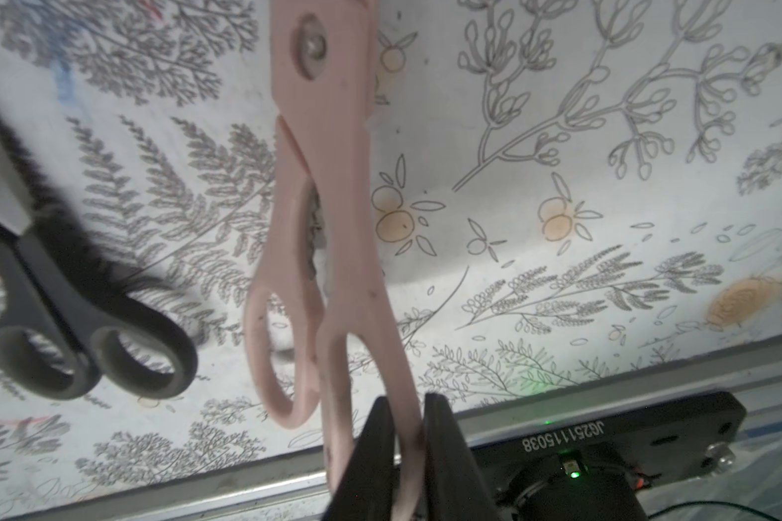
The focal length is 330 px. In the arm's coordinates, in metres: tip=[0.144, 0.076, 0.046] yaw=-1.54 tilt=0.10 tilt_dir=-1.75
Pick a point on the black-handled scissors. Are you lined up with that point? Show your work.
Black-handled scissors: at (63, 304)
Going straight down, the gripper lands at: (401, 310)
Error right in the image ~ -0.101 m
Error up in the image ~ 0.023 m
Image right, in the arm's axes = (cos(yaw), sin(yaw)) = (cos(-1.54), sin(-1.54)) = (0.031, -1.000)
Image up, in the arm's axes = (-sin(yaw), cos(yaw)) = (1.000, 0.031)
Move = error right * image right + error up * image up = -0.101 * (0.031, -1.000) + 0.023 * (1.000, 0.031) = (0.020, 0.102) m
Goal = tip + move = (0.144, 0.076) + (0.020, 0.102) = (0.164, 0.178) m
Distance to move = sqrt(0.020**2 + 0.102**2) = 0.104 m
Lined up (within 0.02 m)? 0.104 >= 0.02, so no
